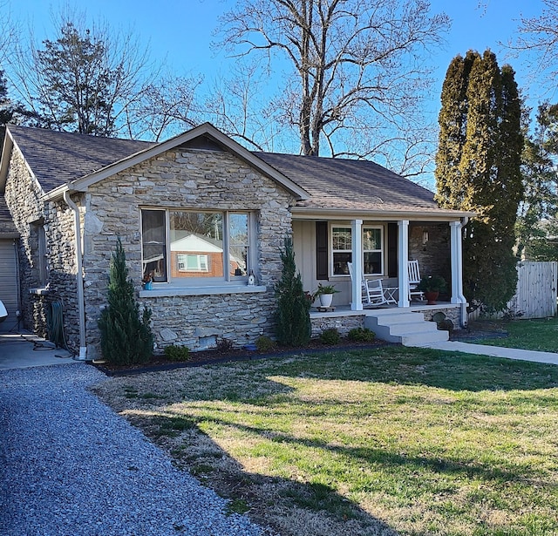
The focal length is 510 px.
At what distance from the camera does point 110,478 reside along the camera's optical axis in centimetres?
397

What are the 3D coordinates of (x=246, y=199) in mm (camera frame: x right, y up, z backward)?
(-619, 1304, -9711)

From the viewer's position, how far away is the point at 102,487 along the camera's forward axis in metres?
3.81

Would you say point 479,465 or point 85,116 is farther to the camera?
point 85,116

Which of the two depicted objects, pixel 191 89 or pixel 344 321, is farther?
pixel 191 89

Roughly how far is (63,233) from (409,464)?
7.58 meters

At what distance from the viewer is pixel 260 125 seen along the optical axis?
921 inches

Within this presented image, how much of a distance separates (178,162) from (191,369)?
360cm

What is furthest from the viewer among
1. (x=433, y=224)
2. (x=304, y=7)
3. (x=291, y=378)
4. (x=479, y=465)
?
(x=304, y=7)

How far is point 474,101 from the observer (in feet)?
40.8

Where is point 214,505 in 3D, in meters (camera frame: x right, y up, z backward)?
(-0.45, -1.64, -3.52)

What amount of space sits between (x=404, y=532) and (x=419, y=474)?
884 millimetres

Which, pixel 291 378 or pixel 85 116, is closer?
pixel 291 378

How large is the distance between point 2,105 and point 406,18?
16.6 metres

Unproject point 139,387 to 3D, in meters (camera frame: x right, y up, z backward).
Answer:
(-1.89, -1.62, -6.94)

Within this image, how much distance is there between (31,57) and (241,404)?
69.8 feet

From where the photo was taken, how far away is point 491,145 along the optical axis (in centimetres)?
1226

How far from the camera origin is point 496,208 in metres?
12.4

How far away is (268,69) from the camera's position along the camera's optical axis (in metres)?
22.6

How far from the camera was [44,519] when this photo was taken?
3.36 metres

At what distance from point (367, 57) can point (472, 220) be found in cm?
1167

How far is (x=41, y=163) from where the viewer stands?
33.2 ft

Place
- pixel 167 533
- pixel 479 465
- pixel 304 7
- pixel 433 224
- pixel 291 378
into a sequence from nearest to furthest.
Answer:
pixel 167 533
pixel 479 465
pixel 291 378
pixel 433 224
pixel 304 7
